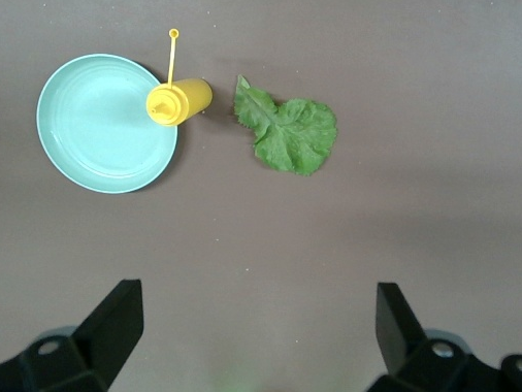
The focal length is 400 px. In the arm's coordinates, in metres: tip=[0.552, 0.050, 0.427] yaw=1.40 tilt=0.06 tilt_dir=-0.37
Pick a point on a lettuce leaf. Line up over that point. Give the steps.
Lettuce leaf: at (293, 136)
Where the gripper would land: (282, 137)
Error right in the picture ≈ 0.016 m
Error up in the picture ≈ 0.000 m
Picture right, in the arm's axes = (cos(yaw), sin(yaw)) = (cos(1.40), sin(1.40)) = (0.170, 0.985)
Picture up, in the arm's axes = (-sin(yaw), cos(yaw)) = (-0.985, 0.170)
Move = error right × picture right + error up × picture up = 0.016 × (0.170, 0.985) + 0.000 × (-0.985, 0.170) = (0.003, 0.016) m
Target = tip + move = (0.552, 0.050) + (0.003, 0.016) = (0.555, 0.066) m
Length of the move = √(0.003² + 0.016²) = 0.016 m
Lined up already (within 0.02 m)? 0.016 < 0.02, so yes
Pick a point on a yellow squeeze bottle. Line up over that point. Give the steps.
Yellow squeeze bottle: at (180, 100)
Where the gripper would land: (282, 137)
Error right in the picture ≈ -0.107 m
Error up in the picture ≈ 0.062 m
Picture right, in the arm's axes = (cos(yaw), sin(yaw)) = (cos(1.40), sin(1.40)) = (0.170, 0.985)
Picture up, in the arm's axes = (-sin(yaw), cos(yaw)) = (-0.985, 0.170)
Move = error right × picture right + error up × picture up = -0.107 × (0.170, 0.985) + 0.062 × (-0.985, 0.170) = (-0.079, -0.095) m
Target = tip + move = (0.552, 0.050) + (-0.079, -0.095) = (0.473, -0.045) m
Length of the move = √((-0.079)² + (-0.095)²) = 0.124 m
Lined up already (within 0.02 m)? 0.124 ≥ 0.02, so no
